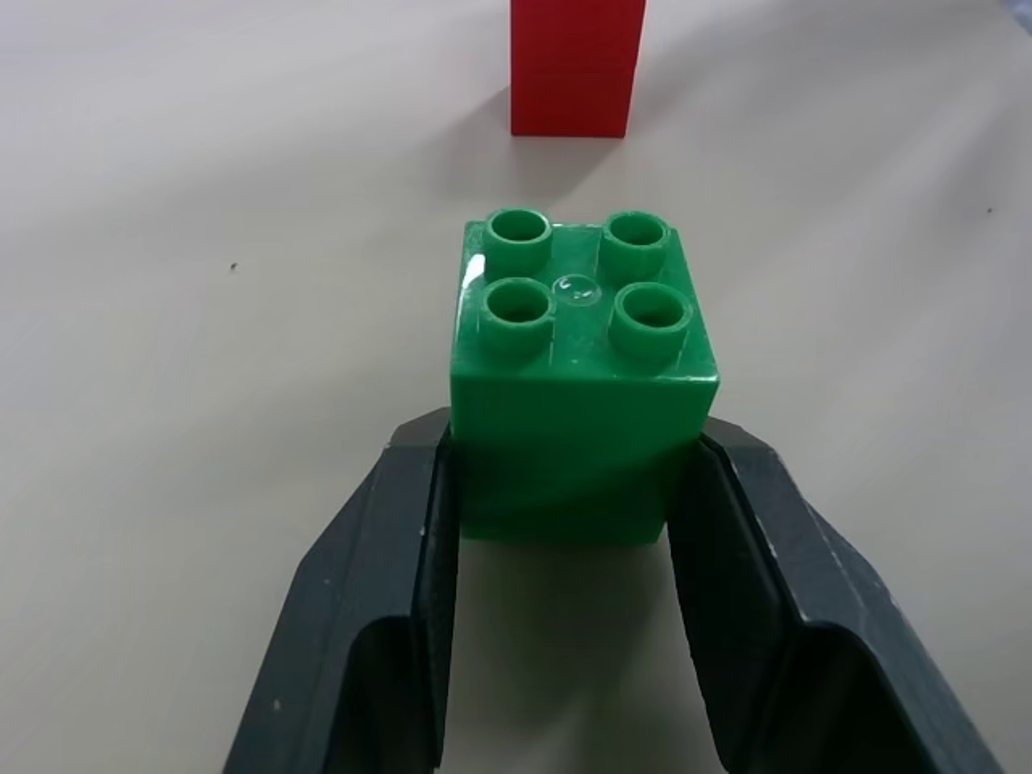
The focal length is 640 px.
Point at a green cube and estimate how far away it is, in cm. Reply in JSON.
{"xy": [586, 379], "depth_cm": 7.6}
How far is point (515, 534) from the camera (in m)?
0.089
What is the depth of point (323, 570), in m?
0.063
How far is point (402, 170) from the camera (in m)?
0.169
